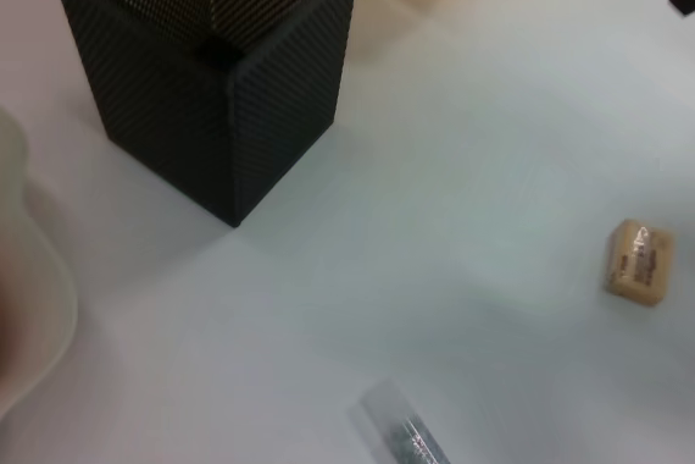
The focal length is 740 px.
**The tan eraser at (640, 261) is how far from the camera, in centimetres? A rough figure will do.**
32

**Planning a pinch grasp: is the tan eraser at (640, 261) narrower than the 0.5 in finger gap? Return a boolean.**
False

